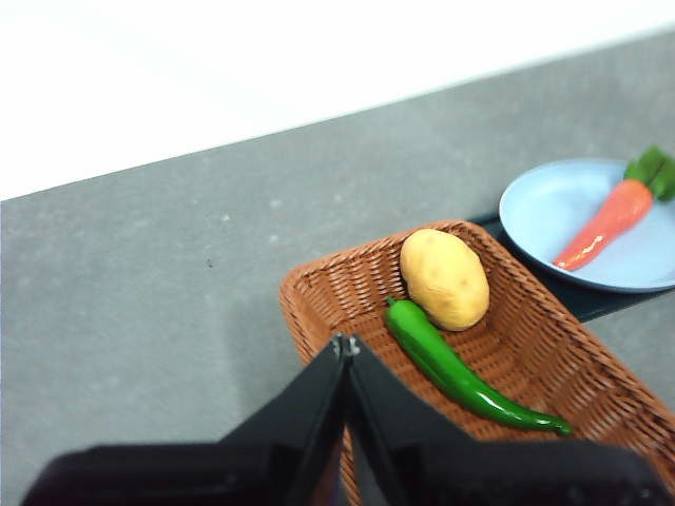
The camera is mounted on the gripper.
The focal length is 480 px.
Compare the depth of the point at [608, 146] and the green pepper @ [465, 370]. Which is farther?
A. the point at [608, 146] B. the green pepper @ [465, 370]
A
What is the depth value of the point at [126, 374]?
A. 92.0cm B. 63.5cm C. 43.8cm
C
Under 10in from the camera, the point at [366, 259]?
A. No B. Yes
A
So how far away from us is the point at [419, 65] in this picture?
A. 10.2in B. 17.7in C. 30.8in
C
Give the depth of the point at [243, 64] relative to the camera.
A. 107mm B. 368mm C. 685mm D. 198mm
C
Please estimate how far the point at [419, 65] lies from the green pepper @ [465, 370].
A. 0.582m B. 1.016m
A
